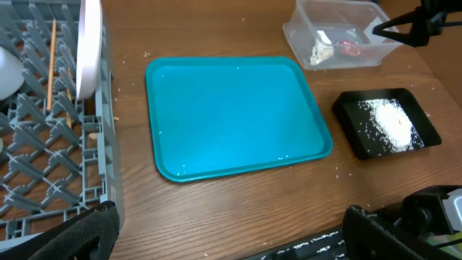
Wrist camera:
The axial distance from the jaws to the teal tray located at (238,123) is 42.2 centimetres.
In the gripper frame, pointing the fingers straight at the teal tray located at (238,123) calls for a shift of 1.5 centimetres to the right and 15.2 centimetres down.
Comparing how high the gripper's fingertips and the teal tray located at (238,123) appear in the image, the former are lower.
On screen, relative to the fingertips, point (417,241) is lower.
